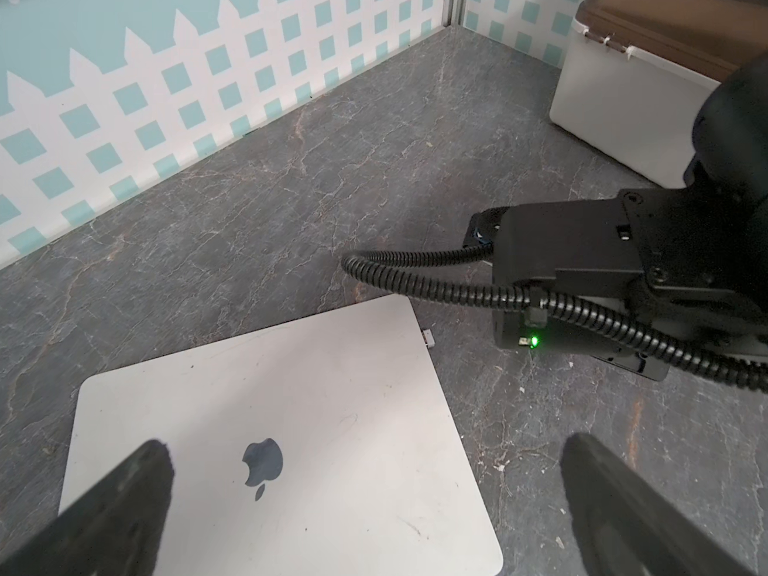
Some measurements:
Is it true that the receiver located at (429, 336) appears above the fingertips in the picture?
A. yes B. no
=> A
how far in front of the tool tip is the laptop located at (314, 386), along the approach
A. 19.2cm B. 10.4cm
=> A
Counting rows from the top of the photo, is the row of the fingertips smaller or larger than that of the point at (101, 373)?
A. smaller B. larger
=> B
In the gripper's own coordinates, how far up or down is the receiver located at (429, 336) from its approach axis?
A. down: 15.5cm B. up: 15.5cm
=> A
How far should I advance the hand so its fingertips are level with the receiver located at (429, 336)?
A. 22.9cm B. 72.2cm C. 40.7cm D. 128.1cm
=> A
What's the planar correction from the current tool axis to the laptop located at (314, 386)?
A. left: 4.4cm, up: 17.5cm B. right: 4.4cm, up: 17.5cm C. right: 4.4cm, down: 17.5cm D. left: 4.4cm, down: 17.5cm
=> D
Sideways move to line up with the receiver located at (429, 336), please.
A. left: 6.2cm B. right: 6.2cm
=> B
